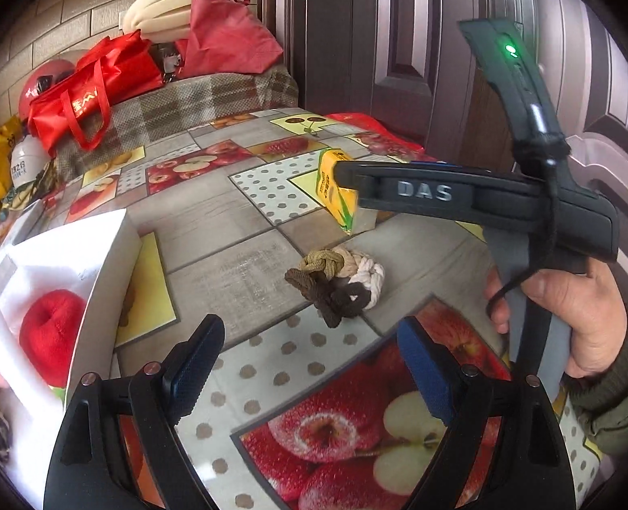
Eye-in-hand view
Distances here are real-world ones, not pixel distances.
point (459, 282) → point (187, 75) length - 79.0 cm
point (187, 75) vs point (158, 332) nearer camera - Point (158, 332)
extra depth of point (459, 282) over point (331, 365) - 4.3 cm
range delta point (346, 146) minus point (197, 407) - 25.7 cm
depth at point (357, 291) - 14.9 cm
